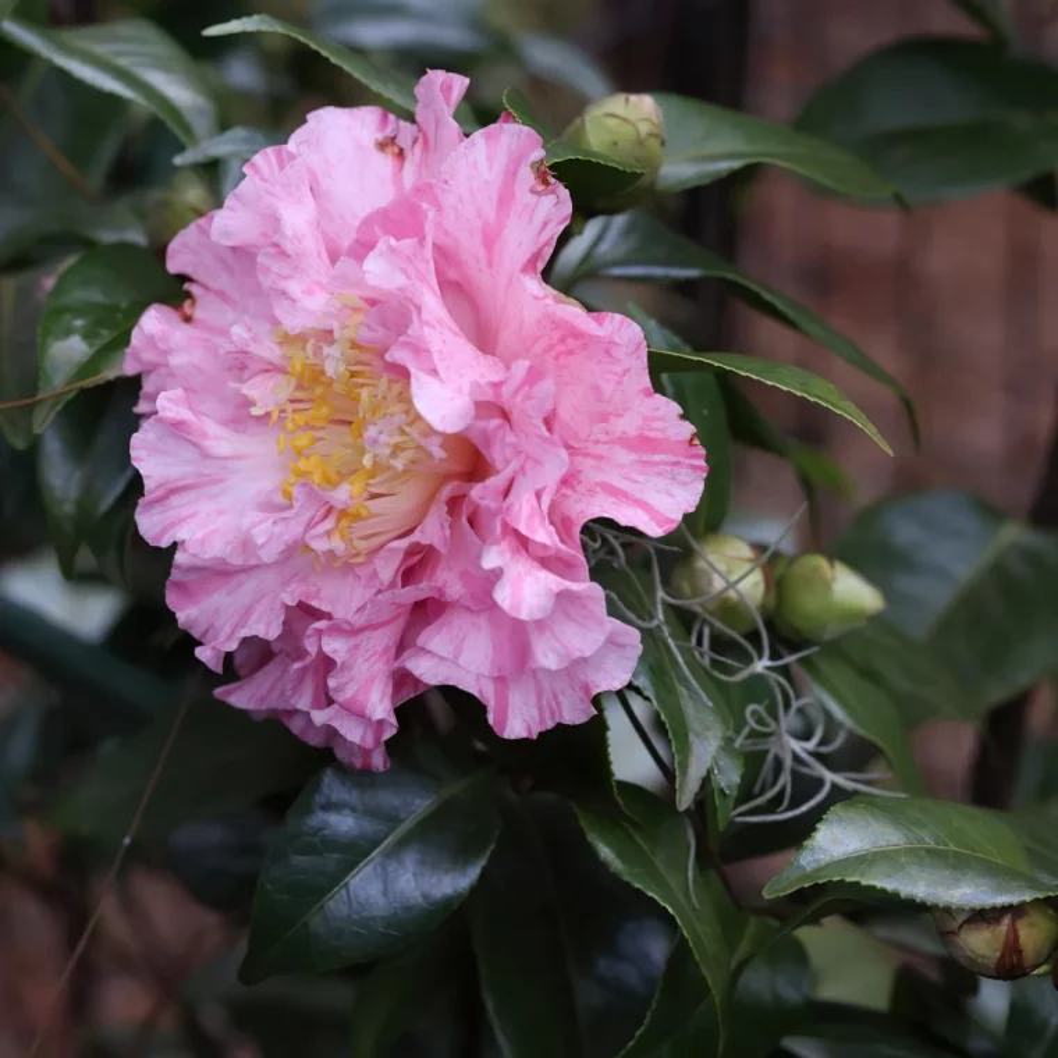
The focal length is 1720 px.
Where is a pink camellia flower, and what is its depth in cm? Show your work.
Pixel: (398, 435)
Opposite edges: (354, 112), (382, 763)
Size in the image = √((382 − 354)² + (763 − 112)²) = 652 px
Real size ≈ 9.7 cm
Distance = focal length × real size ÷ size in the image = 1720 × 9.7 ÷ 652 = 25.6 cm
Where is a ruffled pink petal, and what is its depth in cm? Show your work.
Pixel: (539, 684)
Opposite edges: (419, 678), (631, 675)
Size in the image = √((631 − 419)² + (678 − 675)²) = 212 px
Real size ≈ 3.1 cm
Distance = focal length × real size ÷ size in the image = 1720 × 3.1 ÷ 212 = 25.2 cm
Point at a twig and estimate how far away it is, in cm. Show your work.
Pixel: (113, 869)
Opposite edges: (32, 1055), (196, 680)
Size in the image = √((196 − 32)² + (1055 − 680)²) = 409 px
Real size ≈ 7.4 cm
Distance = focal length × real size ÷ size in the image = 1720 × 7.4 ÷ 409 = 31.1 cm
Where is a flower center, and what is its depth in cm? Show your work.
Pixel: (359, 439)
Opposite edges: (301, 336), (409, 531)
Size in the image = √((409 − 301)² + (531 − 336)²) = 223 px
Real size ≈ 3.4 cm
Distance = focal length × real size ÷ size in the image = 1720 × 3.4 ÷ 223 = 26.2 cm
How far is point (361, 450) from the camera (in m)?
0.27
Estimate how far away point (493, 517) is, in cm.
24.7
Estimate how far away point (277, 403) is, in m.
0.27
